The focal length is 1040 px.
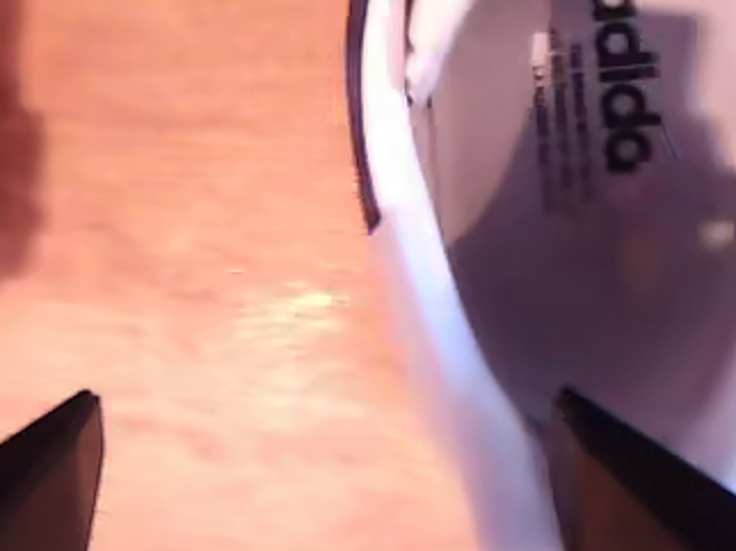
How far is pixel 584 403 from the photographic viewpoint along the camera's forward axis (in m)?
0.128

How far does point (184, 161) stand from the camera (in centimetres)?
25.5

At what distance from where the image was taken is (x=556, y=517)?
13.9 cm

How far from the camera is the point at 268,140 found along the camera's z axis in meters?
0.249

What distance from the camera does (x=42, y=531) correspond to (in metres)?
0.108

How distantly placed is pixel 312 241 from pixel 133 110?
0.185 feet

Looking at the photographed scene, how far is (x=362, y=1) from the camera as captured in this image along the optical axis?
0.161 m

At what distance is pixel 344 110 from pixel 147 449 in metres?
0.101

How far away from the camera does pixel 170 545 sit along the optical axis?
27.1 cm

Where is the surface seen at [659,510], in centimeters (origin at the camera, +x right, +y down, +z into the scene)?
(2.8, 2.2, 10.3)

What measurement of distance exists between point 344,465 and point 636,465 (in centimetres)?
15.1

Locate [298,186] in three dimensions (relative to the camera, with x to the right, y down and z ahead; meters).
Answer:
(-0.017, -0.021, 0.248)

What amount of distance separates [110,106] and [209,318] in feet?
0.195

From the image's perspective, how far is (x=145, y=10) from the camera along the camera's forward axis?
0.251 metres

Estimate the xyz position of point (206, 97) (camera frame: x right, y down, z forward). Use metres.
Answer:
(-0.039, -0.044, 0.251)

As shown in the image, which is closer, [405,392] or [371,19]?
[371,19]

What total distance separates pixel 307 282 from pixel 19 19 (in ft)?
0.333

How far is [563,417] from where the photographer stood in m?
0.128

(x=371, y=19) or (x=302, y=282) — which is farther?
(x=302, y=282)

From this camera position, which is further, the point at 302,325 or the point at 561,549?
the point at 302,325
